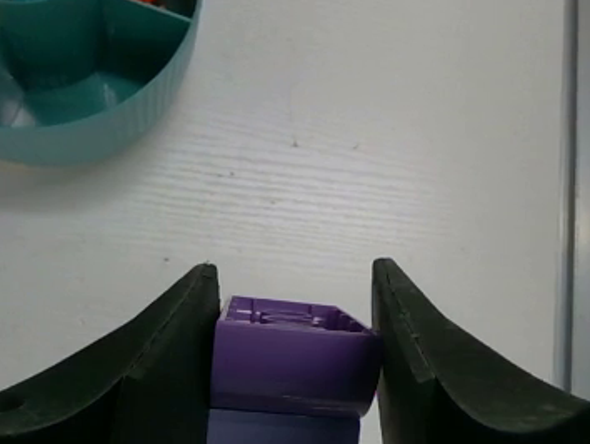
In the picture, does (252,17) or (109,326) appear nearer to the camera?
(109,326)

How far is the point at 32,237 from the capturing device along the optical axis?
13.69 inches

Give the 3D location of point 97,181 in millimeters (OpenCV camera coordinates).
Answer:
(-106, -22, 359)

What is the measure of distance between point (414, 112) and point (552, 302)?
146 millimetres

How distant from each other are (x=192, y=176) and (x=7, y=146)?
0.349ft

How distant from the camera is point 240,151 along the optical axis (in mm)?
378

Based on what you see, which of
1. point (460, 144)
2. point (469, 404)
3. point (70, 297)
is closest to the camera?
point (469, 404)

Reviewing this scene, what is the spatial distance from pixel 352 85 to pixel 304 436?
296mm

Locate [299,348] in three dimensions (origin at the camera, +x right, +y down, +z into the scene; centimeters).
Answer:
(0.1, 2.3, 12.4)

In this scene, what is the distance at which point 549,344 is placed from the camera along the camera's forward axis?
0.401 meters

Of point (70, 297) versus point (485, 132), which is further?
point (485, 132)

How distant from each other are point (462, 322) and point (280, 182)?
13.6cm

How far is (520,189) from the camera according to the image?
0.413 meters

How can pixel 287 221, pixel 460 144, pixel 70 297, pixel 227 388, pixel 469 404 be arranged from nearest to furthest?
pixel 469 404
pixel 227 388
pixel 70 297
pixel 287 221
pixel 460 144

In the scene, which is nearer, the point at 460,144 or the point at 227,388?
the point at 227,388

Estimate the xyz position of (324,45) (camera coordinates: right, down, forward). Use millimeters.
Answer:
(18, -108, 398)

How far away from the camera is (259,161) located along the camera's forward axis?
1.244ft

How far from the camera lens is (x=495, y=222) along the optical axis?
1.331 feet

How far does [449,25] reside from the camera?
419 mm

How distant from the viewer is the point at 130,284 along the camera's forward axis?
0.355 m

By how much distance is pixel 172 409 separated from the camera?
0.097 metres

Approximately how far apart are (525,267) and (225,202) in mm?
189

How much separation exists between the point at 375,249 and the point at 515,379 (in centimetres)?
30.7
